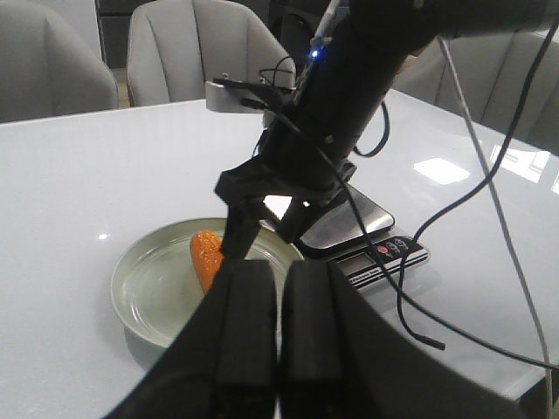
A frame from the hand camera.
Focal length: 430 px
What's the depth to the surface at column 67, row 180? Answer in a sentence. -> It's roughly 25 inches from the lens.
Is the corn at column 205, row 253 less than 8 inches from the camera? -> No.
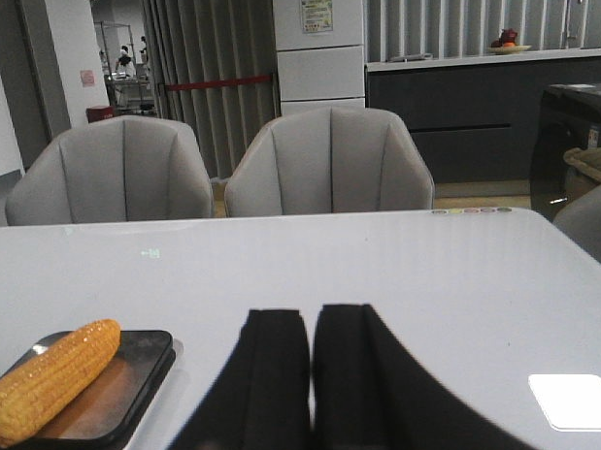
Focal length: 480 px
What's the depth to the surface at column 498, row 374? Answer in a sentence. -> It's roughly 18 inches from the lens.
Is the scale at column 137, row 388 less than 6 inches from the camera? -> No.
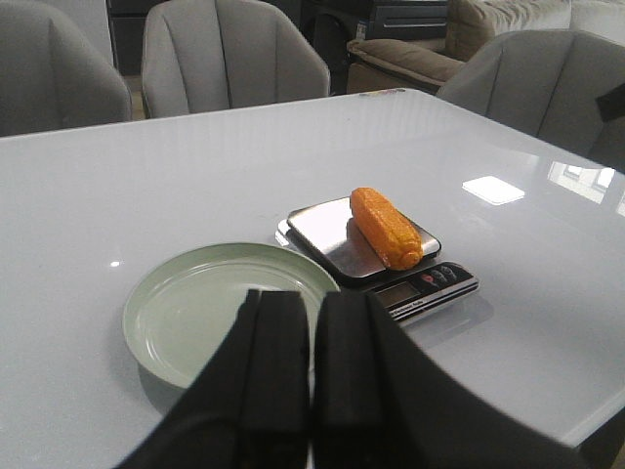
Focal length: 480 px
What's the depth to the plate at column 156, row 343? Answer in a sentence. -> It's roughly 16 inches from the lens.
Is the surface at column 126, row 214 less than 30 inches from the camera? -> Yes.
